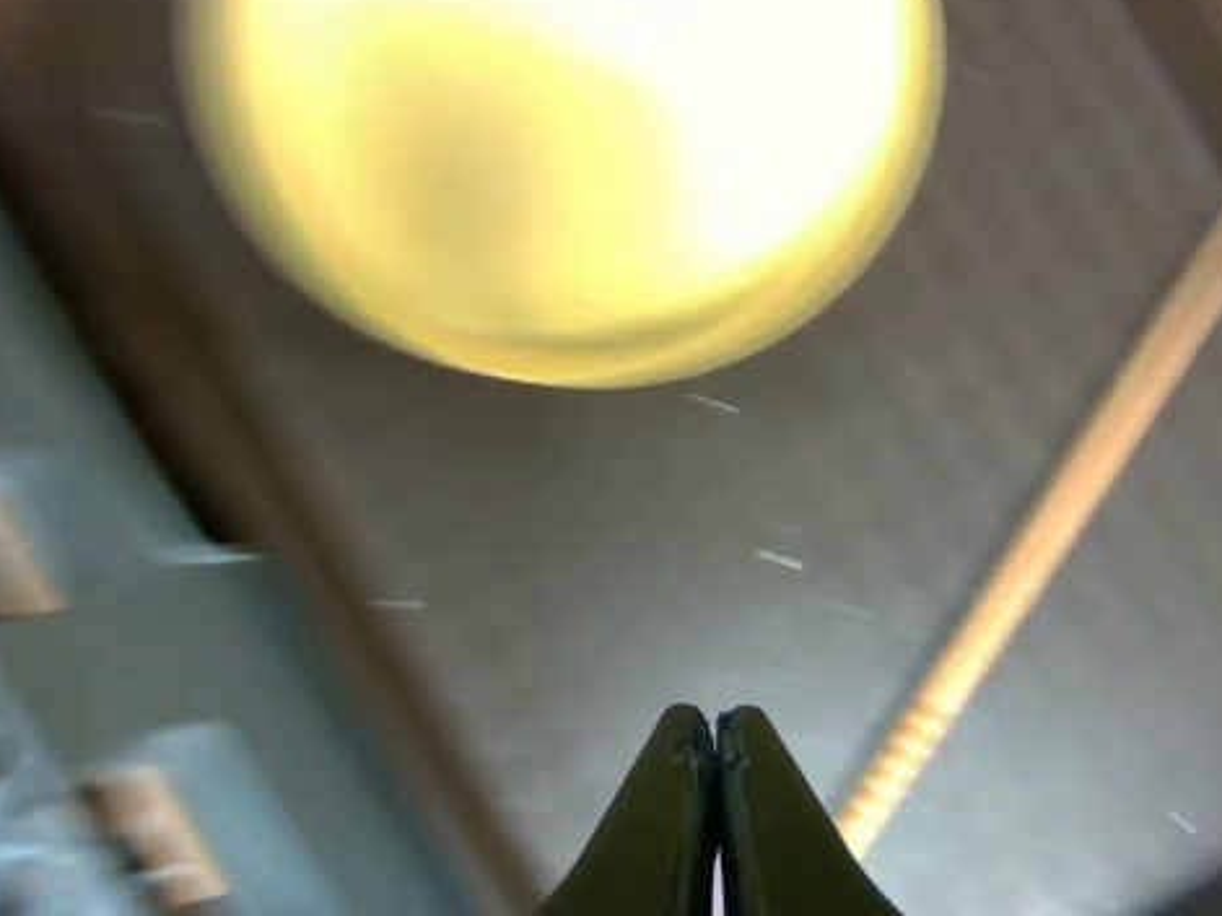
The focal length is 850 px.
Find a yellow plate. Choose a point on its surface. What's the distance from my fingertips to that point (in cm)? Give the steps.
Where the fingertips would meet: pixel (695, 748), depth: about 9.5 cm
Yellow plate: pixel (574, 175), depth: about 24.0 cm
Forward = object depth - fingertip depth = 24.0 - 9.5 = 14.5 cm
Right of the fingertips: about -3.6 cm
Down from the fingertips: about -11.2 cm
Distance = sqrt(forward^2 + right^2 + down^2) = sqrt(14.5^2 + (-3.6)^2 + (-11.2)^2) = 18.7 cm
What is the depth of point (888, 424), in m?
0.243
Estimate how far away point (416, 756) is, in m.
0.236
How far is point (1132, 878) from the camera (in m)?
0.243
